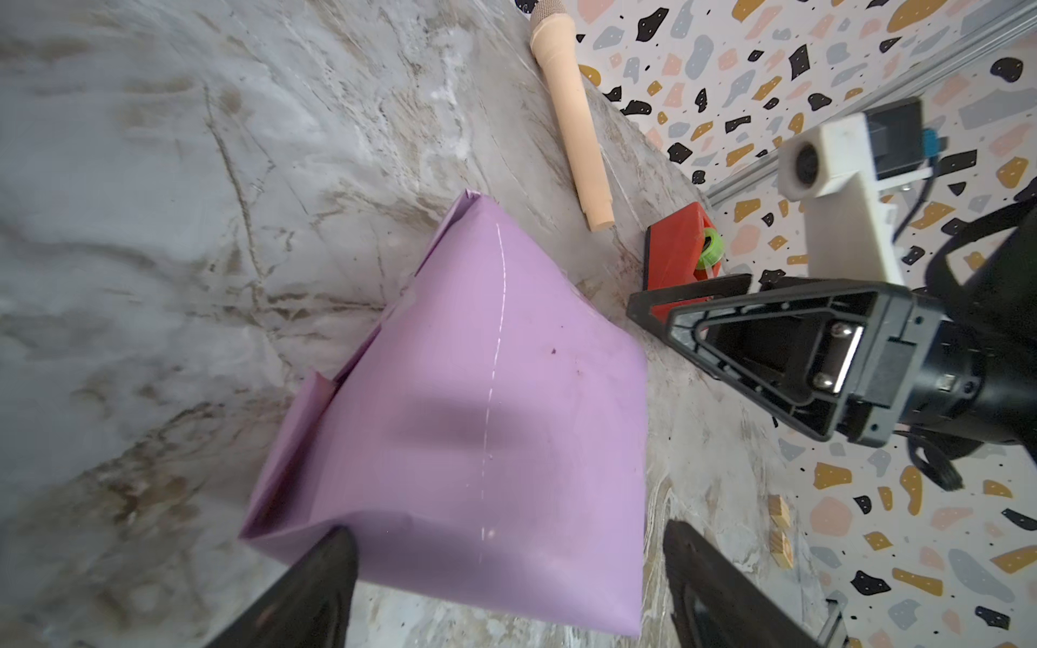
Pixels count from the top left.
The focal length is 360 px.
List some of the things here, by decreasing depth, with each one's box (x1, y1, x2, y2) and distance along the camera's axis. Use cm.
1. wooden block: [768, 495, 791, 529]; 49.4 cm
2. wooden block: [770, 529, 793, 570]; 45.9 cm

